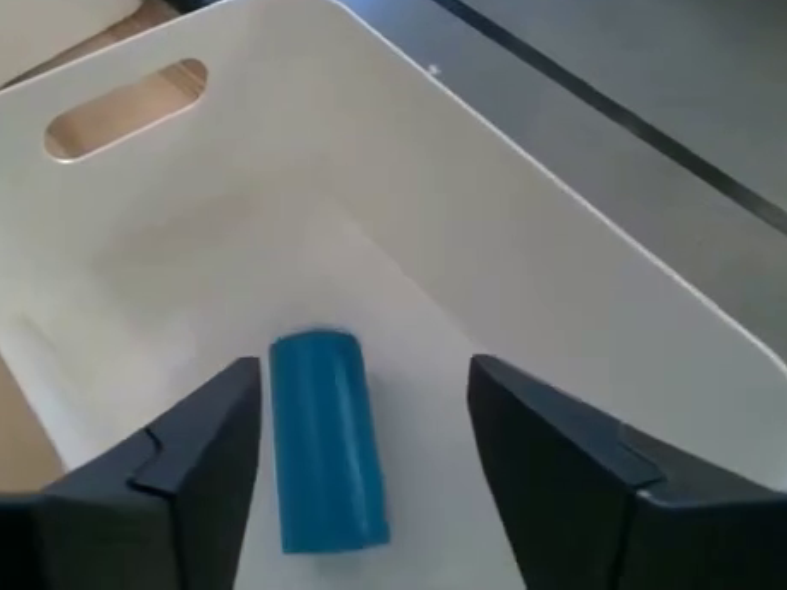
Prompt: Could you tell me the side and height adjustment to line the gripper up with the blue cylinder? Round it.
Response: left by 0.01 m, then down by 0.05 m

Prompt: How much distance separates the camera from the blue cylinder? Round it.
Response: 0.16 m

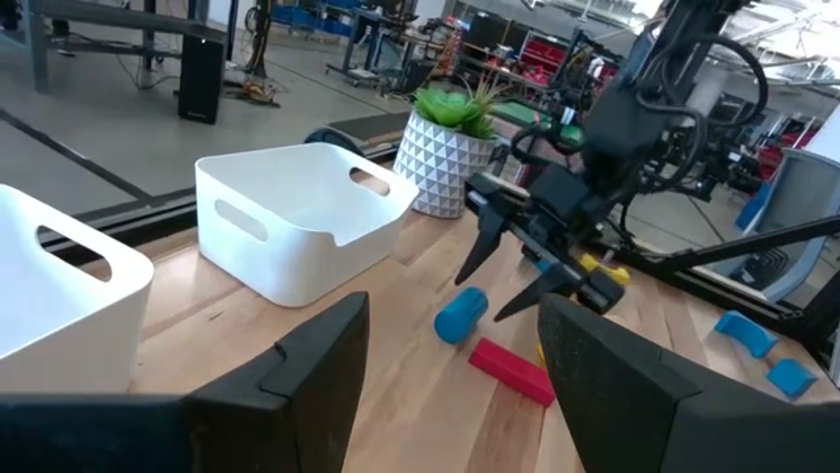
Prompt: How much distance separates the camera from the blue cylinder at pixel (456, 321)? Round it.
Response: 0.38 m

